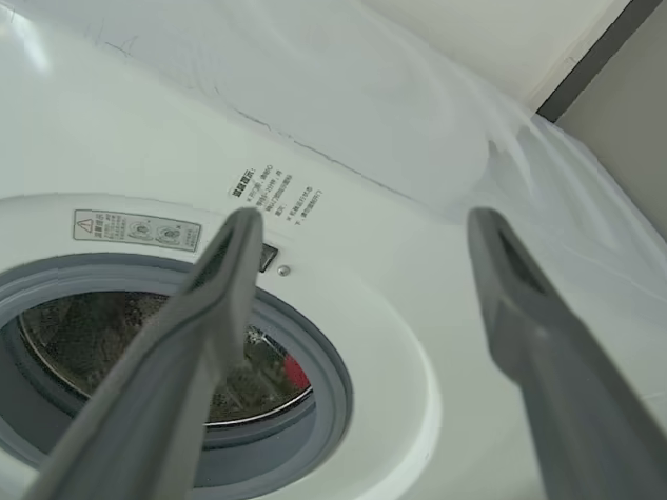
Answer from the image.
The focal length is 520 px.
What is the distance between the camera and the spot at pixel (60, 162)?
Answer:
30.3 cm
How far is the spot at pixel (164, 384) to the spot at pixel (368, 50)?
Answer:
51.8 cm
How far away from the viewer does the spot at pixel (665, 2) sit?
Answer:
78.3 cm
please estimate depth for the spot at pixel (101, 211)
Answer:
34.7 cm
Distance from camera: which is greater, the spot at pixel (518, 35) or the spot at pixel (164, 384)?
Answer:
the spot at pixel (518, 35)
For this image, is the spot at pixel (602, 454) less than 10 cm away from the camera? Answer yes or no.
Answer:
yes
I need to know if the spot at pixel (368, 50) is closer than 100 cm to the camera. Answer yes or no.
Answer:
yes
